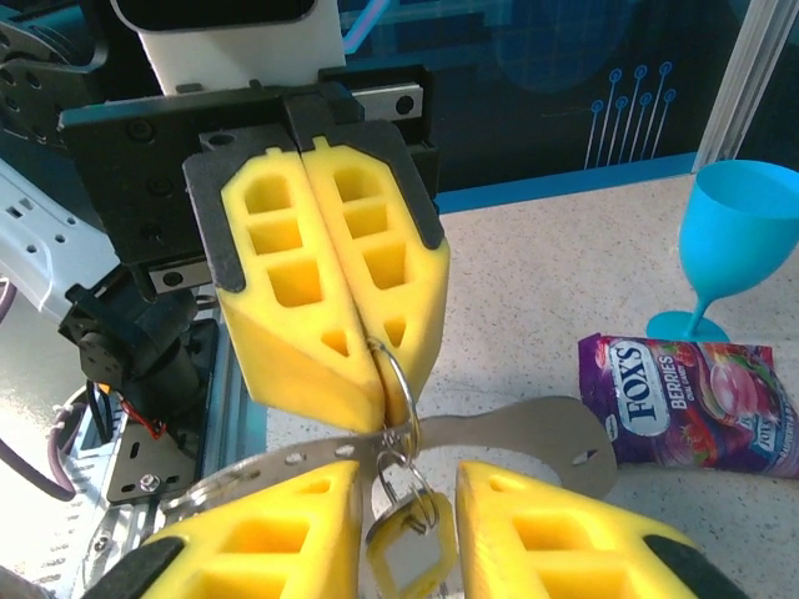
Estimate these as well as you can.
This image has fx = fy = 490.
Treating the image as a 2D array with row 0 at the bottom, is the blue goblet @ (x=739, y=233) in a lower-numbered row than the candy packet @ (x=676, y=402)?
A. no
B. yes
A
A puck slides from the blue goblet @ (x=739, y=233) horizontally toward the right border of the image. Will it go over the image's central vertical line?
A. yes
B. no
B
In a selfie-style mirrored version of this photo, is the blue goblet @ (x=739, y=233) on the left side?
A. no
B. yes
B
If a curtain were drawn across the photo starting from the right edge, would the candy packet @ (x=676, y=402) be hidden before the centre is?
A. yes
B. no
A
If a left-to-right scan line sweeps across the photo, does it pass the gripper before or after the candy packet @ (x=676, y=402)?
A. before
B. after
A
